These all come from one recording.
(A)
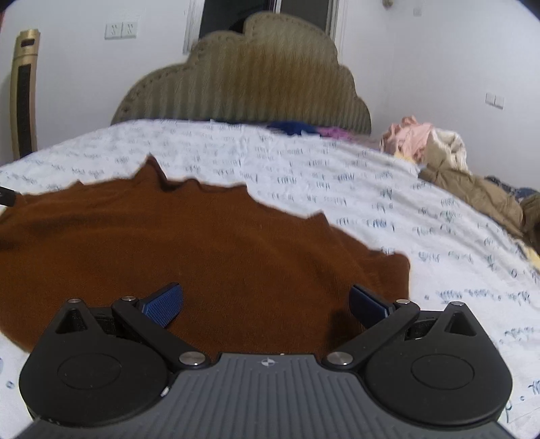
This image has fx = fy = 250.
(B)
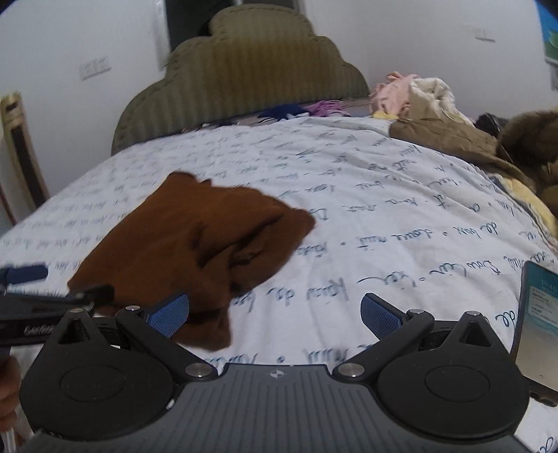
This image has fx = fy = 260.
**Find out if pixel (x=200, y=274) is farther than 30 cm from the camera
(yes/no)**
no

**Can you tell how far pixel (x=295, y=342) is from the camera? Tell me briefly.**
Looking through the camera, pixel (x=295, y=342) is about 18.1 cm away.

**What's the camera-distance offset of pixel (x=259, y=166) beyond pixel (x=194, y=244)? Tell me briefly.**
Seen from the camera, pixel (x=259, y=166) lies further off than pixel (x=194, y=244) by about 29.9 cm.

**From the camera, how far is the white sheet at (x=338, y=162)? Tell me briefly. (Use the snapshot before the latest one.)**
Along the camera's viewing axis, the white sheet at (x=338, y=162) is 55.7 cm out.

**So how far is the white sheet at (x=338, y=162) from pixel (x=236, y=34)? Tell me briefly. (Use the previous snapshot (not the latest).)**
The white sheet at (x=338, y=162) and pixel (x=236, y=34) are 115.5 cm apart.

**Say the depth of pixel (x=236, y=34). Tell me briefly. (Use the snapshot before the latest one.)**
Relative to the camera, pixel (x=236, y=34) sits at a depth of 112.4 cm.

